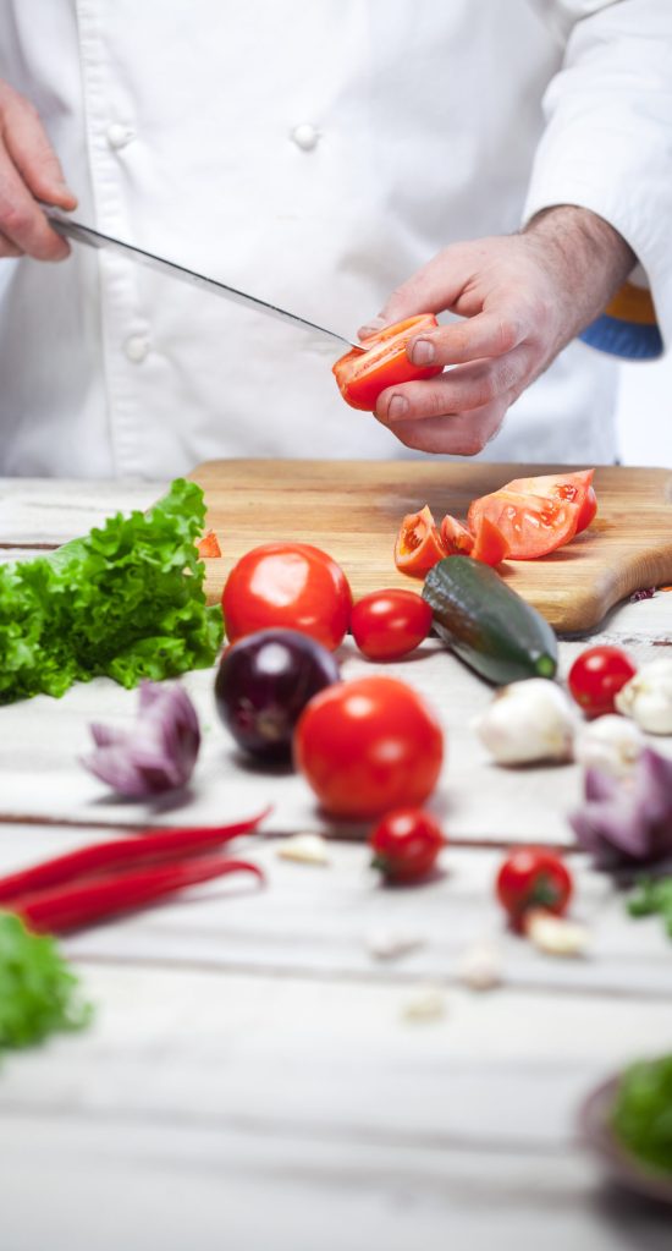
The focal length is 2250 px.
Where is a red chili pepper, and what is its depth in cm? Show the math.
Position in the image: (119, 893)
Edge pixels: (21, 916), (257, 866)
Size in pixels = √((257 - 21)² + (916 - 866)²) = 241 px
Physical size ≈ 10.2 cm
Depth = focal length × physical size / size in pixels = 2250 × 10.2 / 241 = 95.2 cm
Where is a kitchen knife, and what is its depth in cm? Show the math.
Position in the image: (181, 272)
Edge pixels: (42, 207), (361, 349)
Size in pixels = √((361 - 42)² + (349 - 207)²) = 349 px
Physical size ≈ 22.5 cm
Depth = focal length × physical size / size in pixels = 2250 × 22.5 / 349 = 145.1 cm
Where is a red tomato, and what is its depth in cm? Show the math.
Position in the image: (369, 747)
Edge pixels: (293, 741), (442, 753)
Size in pixels = √((442 - 293)² + (753 - 741)²) = 149 px
Physical size ≈ 6.7 cm
Depth = focal length × physical size / size in pixels = 2250 × 6.7 / 149 = 101.2 cm
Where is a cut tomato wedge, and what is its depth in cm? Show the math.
Position in the image: (525, 522)
Edge pixels: (468, 511), (574, 531)
Size in pixels = √((574 - 468)² + (531 - 511)²) = 108 px
Physical size ≈ 6.5 cm
Depth = focal length × physical size / size in pixels = 2250 × 6.5 / 108 = 135.4 cm
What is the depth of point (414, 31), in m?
1.52
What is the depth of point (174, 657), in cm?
120.3
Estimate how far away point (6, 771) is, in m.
1.09
